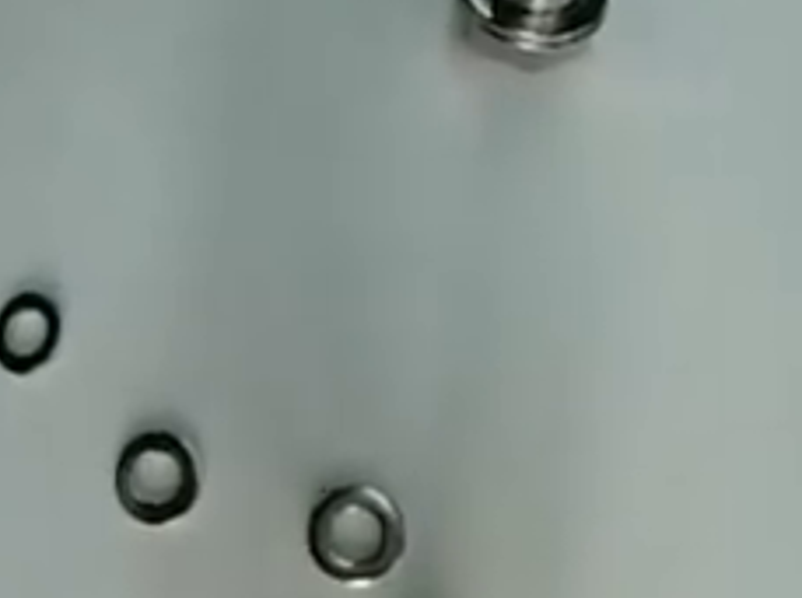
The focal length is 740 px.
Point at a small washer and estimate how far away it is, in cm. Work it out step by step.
Pixel: (355, 536)
Opposite edges: (309, 533), (404, 533)
Apparent span = 404 − 309 = 95 px
True span ≈ 1.8 cm
Depth = focal length × true span / apparent span = 740 × 1.8 / 95 = 14.0 cm
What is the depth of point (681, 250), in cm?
15.4
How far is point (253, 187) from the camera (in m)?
0.157
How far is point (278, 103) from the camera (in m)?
0.161
